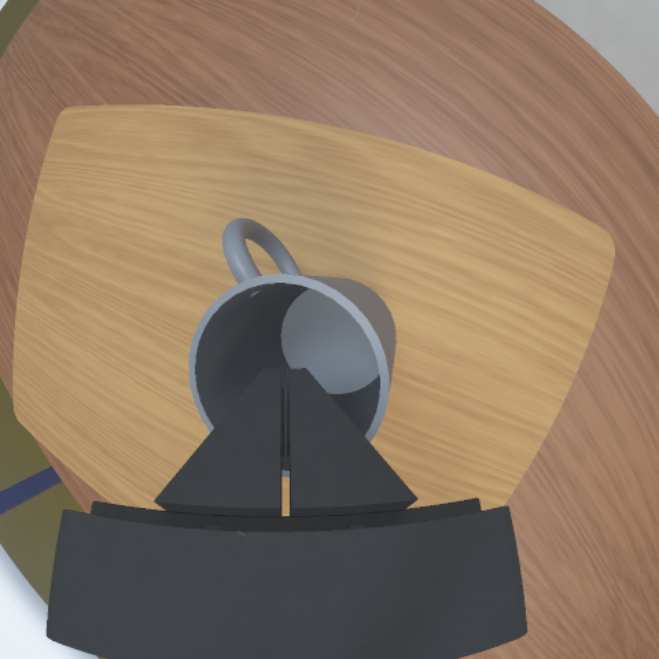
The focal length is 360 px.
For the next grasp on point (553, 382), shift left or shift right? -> right
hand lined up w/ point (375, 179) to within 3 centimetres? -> no
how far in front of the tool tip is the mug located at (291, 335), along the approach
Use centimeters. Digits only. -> 7.6
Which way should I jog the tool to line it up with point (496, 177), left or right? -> right
